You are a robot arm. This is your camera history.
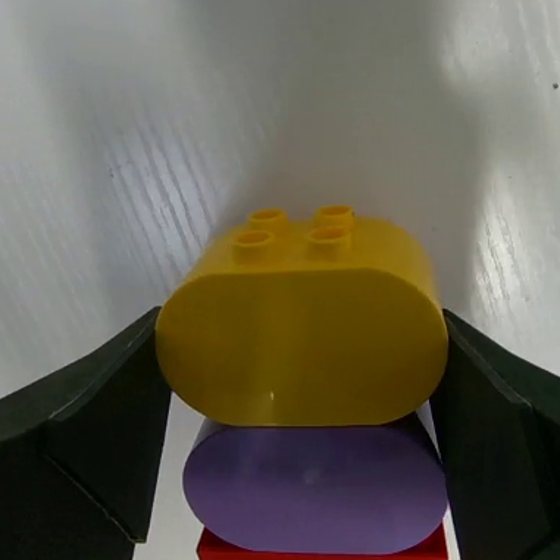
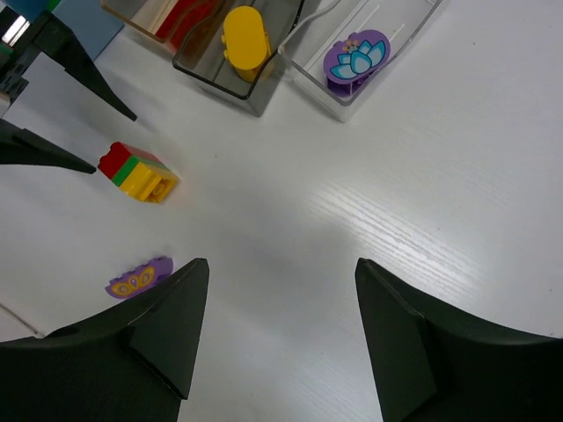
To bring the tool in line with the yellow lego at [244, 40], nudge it left.
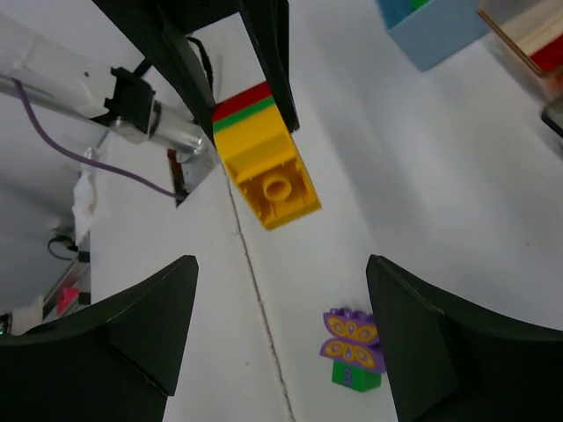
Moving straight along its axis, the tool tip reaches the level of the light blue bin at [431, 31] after 220mm.
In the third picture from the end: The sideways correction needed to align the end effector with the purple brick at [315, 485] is 3mm right.
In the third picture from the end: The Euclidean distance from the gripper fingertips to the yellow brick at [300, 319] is 36mm.
